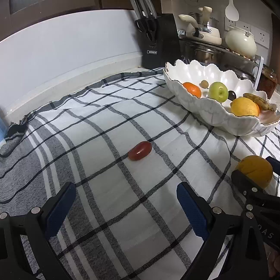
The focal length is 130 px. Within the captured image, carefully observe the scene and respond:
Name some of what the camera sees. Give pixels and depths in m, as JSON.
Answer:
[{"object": "small red tomato", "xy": [140, 150], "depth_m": 0.166}]

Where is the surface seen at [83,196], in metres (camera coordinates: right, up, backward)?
(-0.066, -0.067, -0.136)

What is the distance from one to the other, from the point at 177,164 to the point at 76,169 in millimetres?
136

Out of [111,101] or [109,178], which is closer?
[109,178]

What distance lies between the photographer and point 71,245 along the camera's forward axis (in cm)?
9.3

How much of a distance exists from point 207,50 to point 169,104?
0.417 m

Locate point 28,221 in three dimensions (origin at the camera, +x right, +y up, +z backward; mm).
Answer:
(-61, -46, -43)

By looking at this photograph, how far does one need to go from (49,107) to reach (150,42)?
0.386 m

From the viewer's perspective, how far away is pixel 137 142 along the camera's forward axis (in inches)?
7.63

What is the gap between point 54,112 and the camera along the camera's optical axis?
0.255 meters

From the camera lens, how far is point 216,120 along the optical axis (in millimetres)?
171

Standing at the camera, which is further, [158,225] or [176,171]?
[176,171]

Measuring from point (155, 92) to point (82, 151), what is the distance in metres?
0.217

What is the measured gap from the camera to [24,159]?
0.168 meters

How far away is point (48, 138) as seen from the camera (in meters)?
0.206

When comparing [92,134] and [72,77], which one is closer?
[92,134]

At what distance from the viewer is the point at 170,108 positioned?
10.01 inches

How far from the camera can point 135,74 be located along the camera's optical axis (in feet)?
1.184
